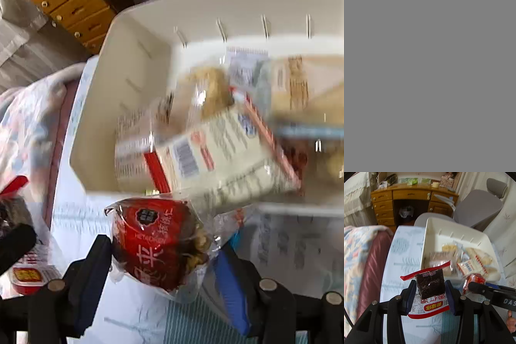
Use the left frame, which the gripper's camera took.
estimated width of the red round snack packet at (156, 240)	4.4 cm
